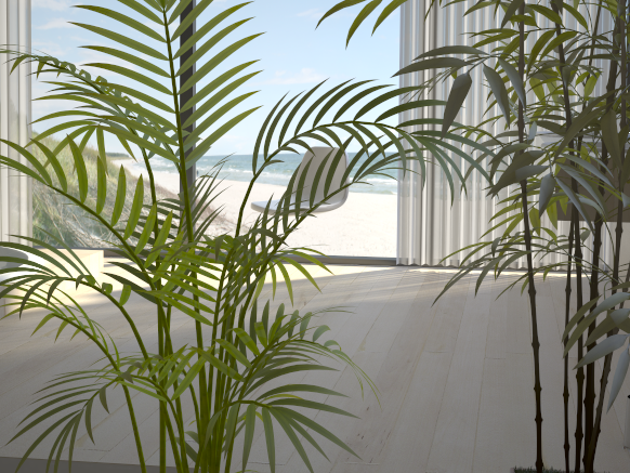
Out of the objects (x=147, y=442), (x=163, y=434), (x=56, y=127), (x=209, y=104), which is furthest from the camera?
(x=147, y=442)

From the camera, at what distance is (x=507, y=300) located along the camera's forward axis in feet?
14.6

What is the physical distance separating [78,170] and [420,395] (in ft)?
5.97

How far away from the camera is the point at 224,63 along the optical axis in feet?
50.6

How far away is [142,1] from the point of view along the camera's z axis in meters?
15.0

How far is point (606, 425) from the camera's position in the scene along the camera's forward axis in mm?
2736

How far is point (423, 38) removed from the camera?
5018 mm

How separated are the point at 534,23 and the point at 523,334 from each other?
2.53 meters

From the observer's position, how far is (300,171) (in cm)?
512

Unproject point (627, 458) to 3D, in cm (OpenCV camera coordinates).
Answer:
(81, 58, 249)

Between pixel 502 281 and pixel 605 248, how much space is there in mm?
627

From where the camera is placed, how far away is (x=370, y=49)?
15372 millimetres

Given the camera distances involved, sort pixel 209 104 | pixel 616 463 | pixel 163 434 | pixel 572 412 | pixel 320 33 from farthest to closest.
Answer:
pixel 320 33 → pixel 572 412 → pixel 616 463 → pixel 163 434 → pixel 209 104

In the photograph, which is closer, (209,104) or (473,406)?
(209,104)

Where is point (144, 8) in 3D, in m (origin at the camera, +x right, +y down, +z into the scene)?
(-0.25, -0.33, 1.40)

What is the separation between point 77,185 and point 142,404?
12569 millimetres

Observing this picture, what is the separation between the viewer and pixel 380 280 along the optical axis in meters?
4.93

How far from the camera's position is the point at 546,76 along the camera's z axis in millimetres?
1694

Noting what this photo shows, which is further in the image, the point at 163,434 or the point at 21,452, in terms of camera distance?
the point at 21,452

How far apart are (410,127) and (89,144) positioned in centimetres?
1077

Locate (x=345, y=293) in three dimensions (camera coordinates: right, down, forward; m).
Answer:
(0.15, 0.27, 4.61)

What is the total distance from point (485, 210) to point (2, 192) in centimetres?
273

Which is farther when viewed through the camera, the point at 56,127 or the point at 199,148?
the point at 56,127
